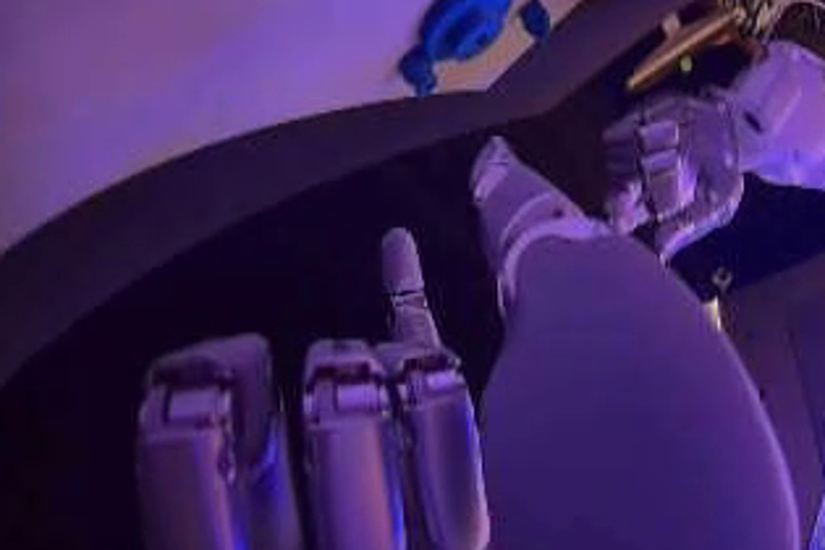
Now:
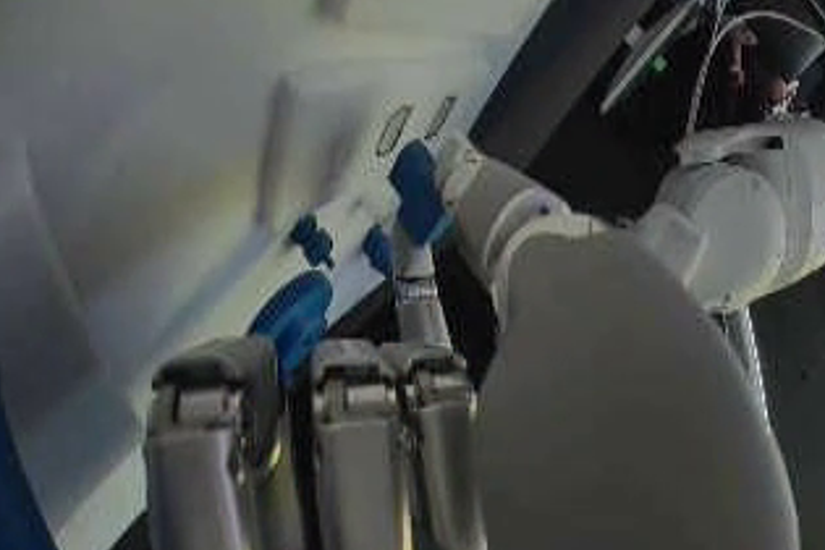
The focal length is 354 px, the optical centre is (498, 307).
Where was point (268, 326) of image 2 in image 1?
out of view
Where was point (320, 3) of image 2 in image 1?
out of view
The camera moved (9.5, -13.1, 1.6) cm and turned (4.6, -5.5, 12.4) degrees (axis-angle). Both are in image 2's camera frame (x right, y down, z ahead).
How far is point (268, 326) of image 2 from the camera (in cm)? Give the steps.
In image 1: out of view, so can't triangulate
Depth ~ 15.8 cm
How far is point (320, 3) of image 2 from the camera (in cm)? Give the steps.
In image 1: out of view, so can't triangulate
Depth ~ 7.2 cm
